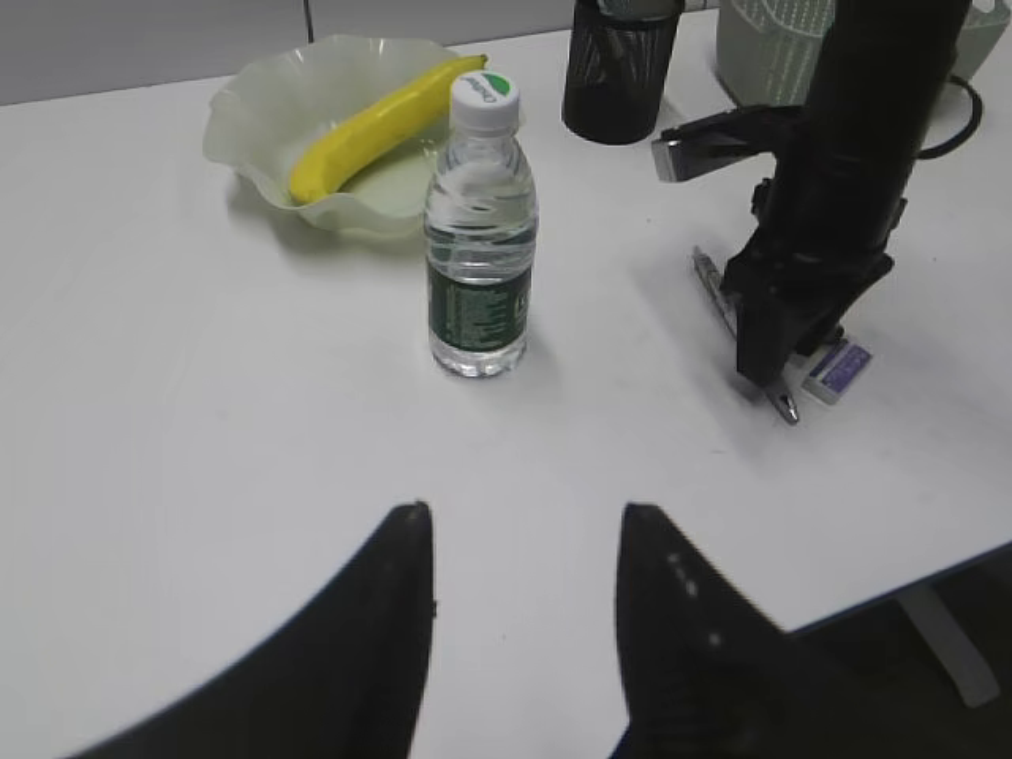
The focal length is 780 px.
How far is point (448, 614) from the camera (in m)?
0.36
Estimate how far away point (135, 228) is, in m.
0.52
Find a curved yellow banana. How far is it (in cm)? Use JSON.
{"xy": [413, 106], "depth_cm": 54.7}
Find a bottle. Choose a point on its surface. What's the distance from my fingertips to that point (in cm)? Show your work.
Where the fingertips would meet: pixel (524, 579), depth ≈ 12.0 cm
Bottle: pixel (483, 201), depth ≈ 36.3 cm
Ahead = object depth − fingertip depth = 36.3 − 12.0 = 24.3 cm
Right of the fingertips ≈ -1.4 cm
Down from the fingertips ≈ -10.4 cm
Total distance = √(ahead² + right² + down²) = √(24.3² + (-1.4)² + (-10.4)²) = 26.5 cm
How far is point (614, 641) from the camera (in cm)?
35.5
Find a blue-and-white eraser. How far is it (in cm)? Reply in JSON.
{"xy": [848, 359], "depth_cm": 46.4}
